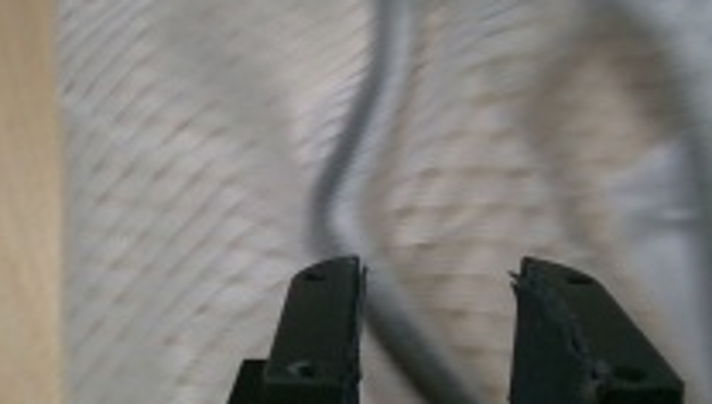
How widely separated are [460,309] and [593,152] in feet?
0.14

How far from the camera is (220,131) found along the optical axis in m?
0.16

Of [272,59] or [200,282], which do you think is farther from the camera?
[272,59]

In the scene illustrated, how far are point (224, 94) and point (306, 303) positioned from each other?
8.8 centimetres

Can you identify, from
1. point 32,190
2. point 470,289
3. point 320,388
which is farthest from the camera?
point 32,190

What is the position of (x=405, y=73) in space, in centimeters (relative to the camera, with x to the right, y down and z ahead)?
(1.1, -2.7, 16.3)

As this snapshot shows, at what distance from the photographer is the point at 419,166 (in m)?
0.15

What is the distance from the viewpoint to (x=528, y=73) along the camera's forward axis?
15.9cm

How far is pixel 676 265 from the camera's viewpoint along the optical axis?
134mm

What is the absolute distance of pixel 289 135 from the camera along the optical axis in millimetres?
159

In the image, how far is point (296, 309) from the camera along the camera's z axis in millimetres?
87

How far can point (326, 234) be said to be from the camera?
0.15 metres

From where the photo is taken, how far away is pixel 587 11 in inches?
6.45

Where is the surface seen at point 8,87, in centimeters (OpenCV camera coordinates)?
(-8.0, -2.6, 17.5)

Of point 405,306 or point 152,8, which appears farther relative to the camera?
point 152,8

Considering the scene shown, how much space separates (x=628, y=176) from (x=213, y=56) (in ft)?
0.30

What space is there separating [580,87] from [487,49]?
21 mm

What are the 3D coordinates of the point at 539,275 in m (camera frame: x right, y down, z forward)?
(0.023, 0.009, 0.094)

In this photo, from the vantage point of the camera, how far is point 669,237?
0.14m

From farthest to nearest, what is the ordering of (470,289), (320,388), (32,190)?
1. (32,190)
2. (470,289)
3. (320,388)

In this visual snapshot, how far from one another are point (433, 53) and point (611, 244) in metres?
0.06

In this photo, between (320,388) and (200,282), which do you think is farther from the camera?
(200,282)

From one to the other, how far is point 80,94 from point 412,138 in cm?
7.7
